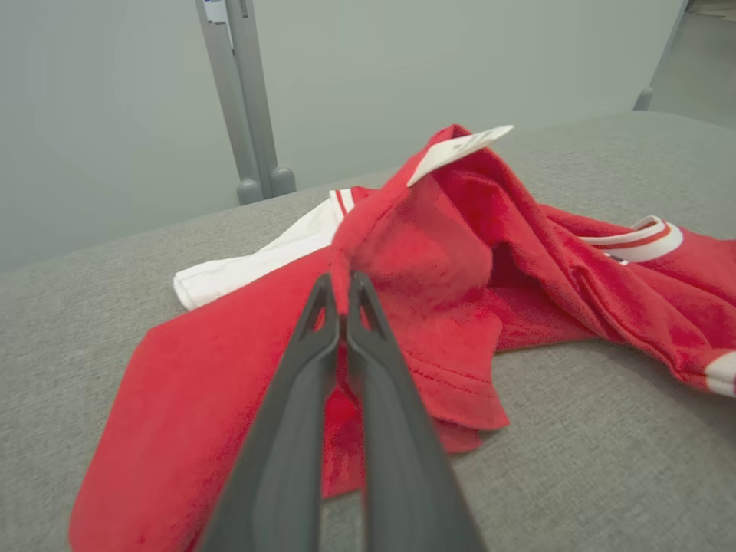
Question: Can you tell how far the surface at (642, 97) is from the camera? I need it in centimetres. Roughly is fine. Answer in JSON.
Answer: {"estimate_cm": 92}

Question: How far are the surface at (572, 438) and the surface at (186, 152) from each other? I need it in centimetres. Roughly is fine. Answer in JSON.
Answer: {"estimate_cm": 58}

Question: Which one is closer up, the surface at (150, 280) or the surface at (29, 488)? Answer in JSON.
Answer: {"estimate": "surface at (29, 488)"}

Question: Which is at a greater distance from the camera, the surface at (186, 152) or the surface at (572, 438)? Answer in JSON.
Answer: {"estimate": "surface at (186, 152)"}

Question: From the viewpoint of this shot, is the surface at (708, 244) under 47 cm away? Answer in JSON.
Answer: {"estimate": true}

Question: For this image, determine the depth of the surface at (566, 116). I need it in centimetres. Roughly is fine. Answer in JSON.
Answer: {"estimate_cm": 86}

